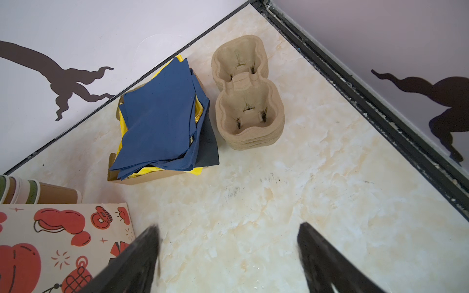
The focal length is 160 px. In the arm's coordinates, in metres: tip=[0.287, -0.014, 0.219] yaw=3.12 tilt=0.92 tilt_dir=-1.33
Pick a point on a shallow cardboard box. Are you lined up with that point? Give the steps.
Shallow cardboard box: at (132, 179)
Where the gripper would land if lowered straight down: (266, 221)
Offset right in the picture: about -0.255 m
Offset up in the picture: about 0.075 m
Picture right, in the arm's axes = (cos(yaw), sin(yaw)) = (cos(3.12), sin(3.12)) = (-1.000, 0.022)
Picture up, in the arm's axes = (-sin(yaw), cos(yaw)) = (-0.022, -1.000)
Move = offset right * picture right + offset up * picture up = -0.255 * (-1.000, 0.022) + 0.075 * (-0.022, -1.000) = (0.253, -0.081) m
Target = tip + move = (0.287, -0.014) + (0.253, -0.081) = (0.540, -0.095) m
Length of the move = sqrt(0.253^2 + (-0.081)^2) = 0.266 m
Lined up (within 0.02 m)? 0.266 >= 0.02, so no
